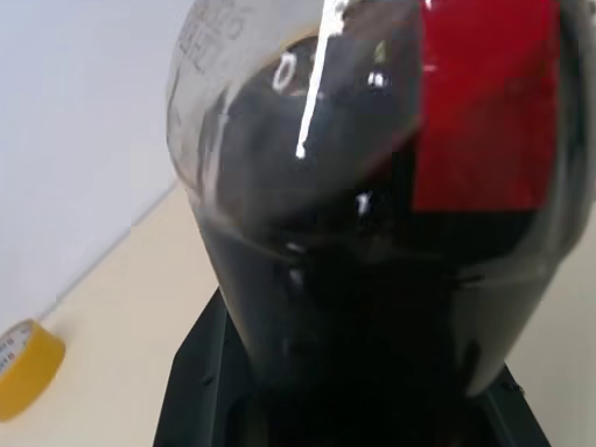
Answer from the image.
Q: What's the range from the camera to the spot at pixel <1, 421>? I need it in inches.
A: Depth: 15.7 inches.
Q: What's the range from the camera to the spot at pixel <453, 89>? I need it in inches.
A: Depth: 2.1 inches.
Q: What's the range from the camera to the spot at pixel <428, 232>? I need it in inches.
A: Depth: 2.3 inches.
Q: What's the range from the camera to the spot at pixel <140, 207>? I need it in inches.
A: Depth: 21.8 inches.
Q: What's the range from the camera to the spot at pixel <20, 358>? I need it in inches.
A: Depth: 15.4 inches.
